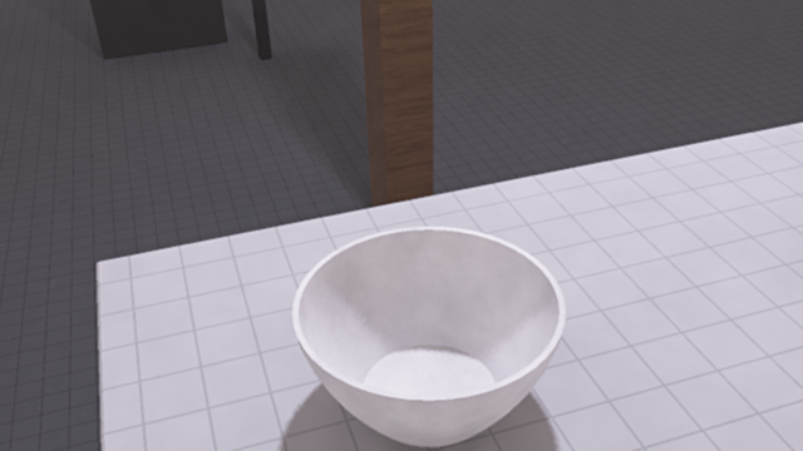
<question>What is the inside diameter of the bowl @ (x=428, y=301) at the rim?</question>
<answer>13cm</answer>
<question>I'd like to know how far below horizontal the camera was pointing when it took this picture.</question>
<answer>34 deg</answer>
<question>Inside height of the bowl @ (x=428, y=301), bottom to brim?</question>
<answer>6cm</answer>
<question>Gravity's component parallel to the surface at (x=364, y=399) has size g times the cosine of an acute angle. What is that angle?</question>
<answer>11 deg</answer>
